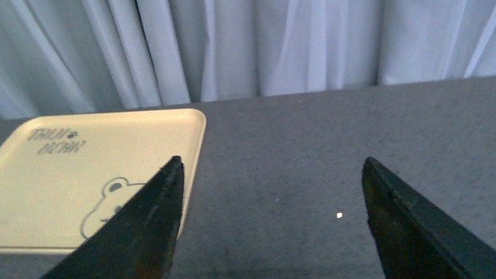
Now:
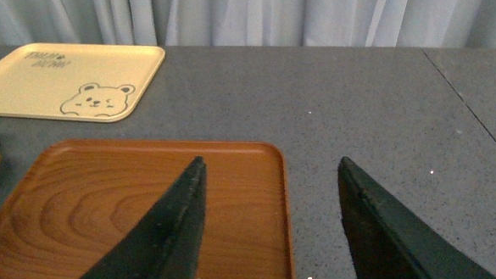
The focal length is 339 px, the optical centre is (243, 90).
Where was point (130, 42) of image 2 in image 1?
[157, 102]
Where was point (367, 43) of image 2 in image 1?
[467, 73]
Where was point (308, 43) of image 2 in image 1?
[387, 81]
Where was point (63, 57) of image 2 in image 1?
[75, 134]
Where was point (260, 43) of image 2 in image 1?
[324, 87]
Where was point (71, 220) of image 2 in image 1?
out of view
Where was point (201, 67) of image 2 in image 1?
[257, 134]
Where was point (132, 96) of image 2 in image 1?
hidden
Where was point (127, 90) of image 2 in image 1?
hidden
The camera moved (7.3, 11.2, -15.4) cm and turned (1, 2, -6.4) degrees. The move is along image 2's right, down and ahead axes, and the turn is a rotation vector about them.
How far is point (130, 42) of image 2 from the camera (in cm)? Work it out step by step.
Same point in image 1: (157, 102)
Lens distortion: small
With the camera's turn undone = (157, 102) rotated by (-1, -2, 6.4) degrees = (143, 98)
Shift in y = 98 - 42 = 56 px
Pixels from centre = 98 - 90 = 8 px
Depth = (focal length * move down - pixels from centre * move ahead) / shift = (339 * 11.2 - 8 * (-15.4)) / 56 = (3796.8 - (-123.2)) / 56 = 3920 / 56 = 70.0 cm
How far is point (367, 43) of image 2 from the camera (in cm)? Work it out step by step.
Same point in image 1: (467, 73)
Lens distortion: small
With the camera's turn undone = (467, 73) rotated by (-1, -2, 6.4) degrees = (451, 103)
Shift in x = 451 - 367 = 84 px
Pixels from centre = 451 - 243 = 208 px
Depth = (focal length * move right - pixels from centre * move ahead) / shift = (339 * 7.3 - 208 * (-15.4)) / 84 = (2474.7 - (-3203.2)) / 84 = 5677.9 / 84 = 67.6 cm
